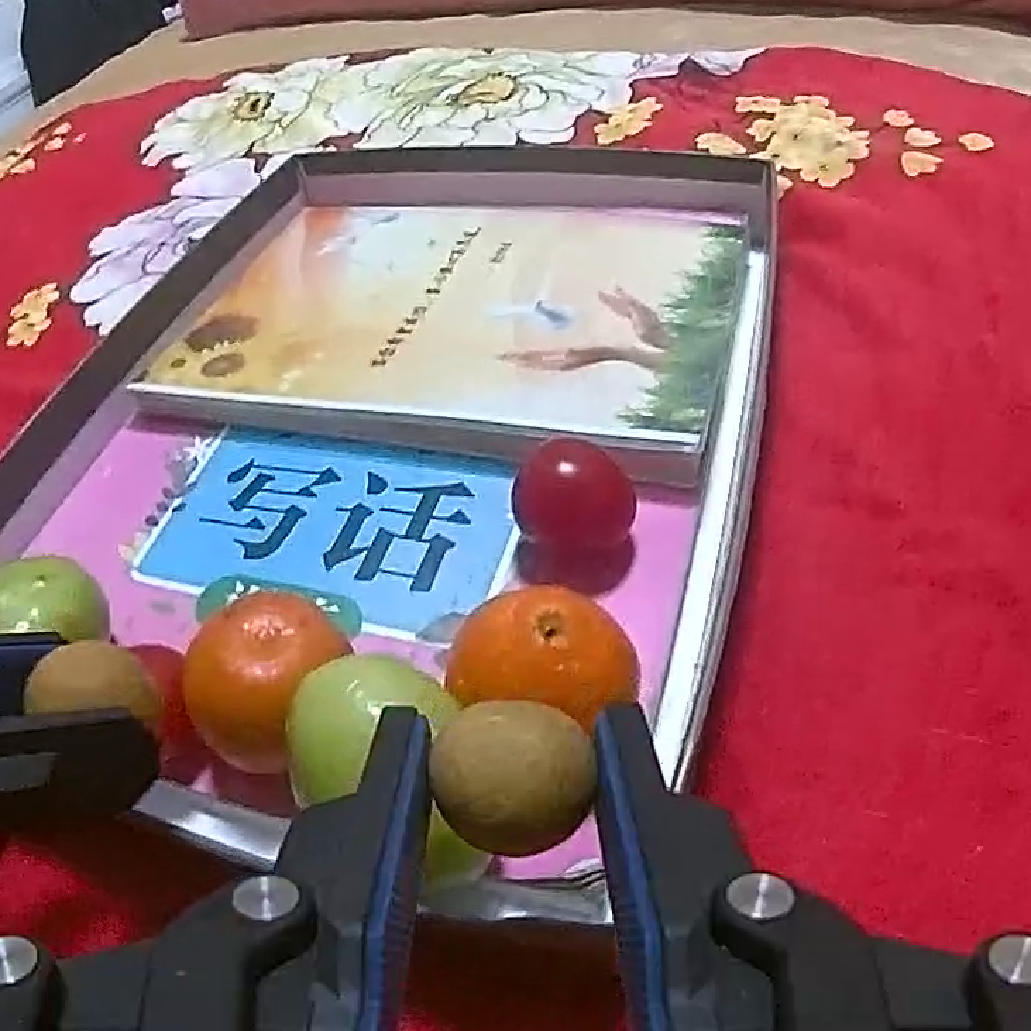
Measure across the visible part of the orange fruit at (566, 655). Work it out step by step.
True size ~ 3.8 cm
Edge pixels: (455, 636), (639, 669)
Size in the image = sqrt((639 - 455)**2 + (669 - 636)**2) = 187 px
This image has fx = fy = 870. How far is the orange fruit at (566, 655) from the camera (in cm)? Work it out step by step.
Distance = focal length * true size / size in the image = 870 * 3.8 / 187 = 17.7 cm
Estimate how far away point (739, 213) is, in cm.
33.8
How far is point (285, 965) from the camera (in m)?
0.073
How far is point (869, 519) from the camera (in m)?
0.221
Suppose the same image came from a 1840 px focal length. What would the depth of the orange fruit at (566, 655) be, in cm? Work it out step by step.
Distance = focal length * true size / size in the image = 1840 * 3.8 / 187 = 37.4 cm
